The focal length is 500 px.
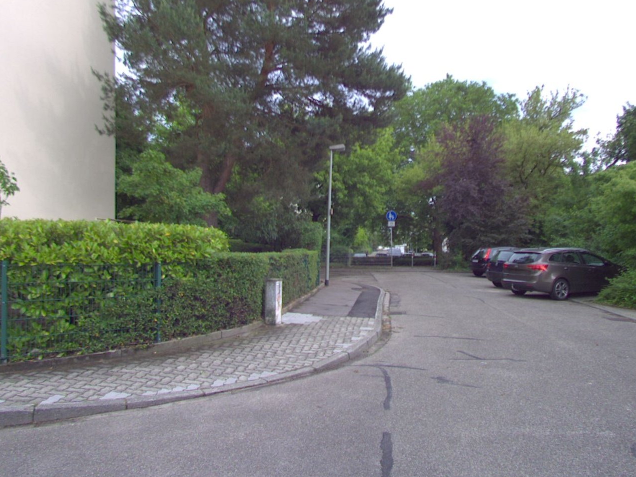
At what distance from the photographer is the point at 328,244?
16425 millimetres

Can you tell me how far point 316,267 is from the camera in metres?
14.6

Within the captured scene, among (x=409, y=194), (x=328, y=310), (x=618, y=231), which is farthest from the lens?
(x=409, y=194)

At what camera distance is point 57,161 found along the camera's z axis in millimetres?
15707

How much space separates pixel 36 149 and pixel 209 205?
708 cm

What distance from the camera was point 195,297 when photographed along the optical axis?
283 inches

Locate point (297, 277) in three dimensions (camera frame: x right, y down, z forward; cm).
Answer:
(-47, 86, 1146)

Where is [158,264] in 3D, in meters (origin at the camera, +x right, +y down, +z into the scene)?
(-2.09, 0.34, 6.61)

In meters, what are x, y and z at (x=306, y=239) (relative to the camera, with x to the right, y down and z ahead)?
(-0.36, 0.04, 15.57)

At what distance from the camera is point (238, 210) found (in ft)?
64.6

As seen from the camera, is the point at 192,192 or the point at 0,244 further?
the point at 192,192

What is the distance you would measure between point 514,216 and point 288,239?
15.0 m

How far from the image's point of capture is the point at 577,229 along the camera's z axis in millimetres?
21532

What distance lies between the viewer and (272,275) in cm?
934

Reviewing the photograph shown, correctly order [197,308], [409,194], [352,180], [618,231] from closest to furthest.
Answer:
[197,308], [618,231], [352,180], [409,194]

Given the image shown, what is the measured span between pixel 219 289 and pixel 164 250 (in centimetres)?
96

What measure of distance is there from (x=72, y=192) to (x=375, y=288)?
1058cm

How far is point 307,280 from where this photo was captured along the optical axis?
12958 mm

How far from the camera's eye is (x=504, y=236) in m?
27.3

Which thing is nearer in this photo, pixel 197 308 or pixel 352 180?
pixel 197 308

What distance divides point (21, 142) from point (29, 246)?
967 centimetres

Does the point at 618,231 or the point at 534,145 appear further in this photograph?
the point at 534,145

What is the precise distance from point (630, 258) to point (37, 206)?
1796 cm
